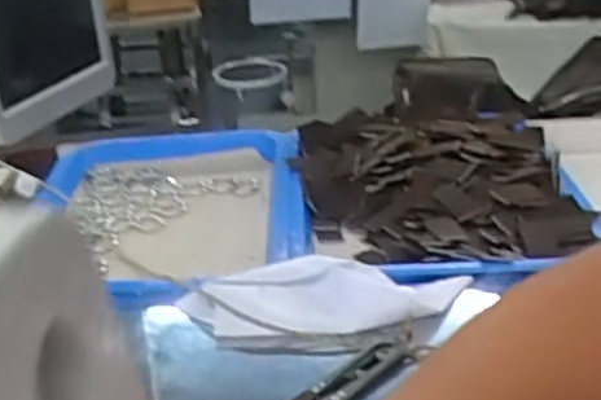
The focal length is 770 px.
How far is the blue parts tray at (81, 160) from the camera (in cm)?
66.7
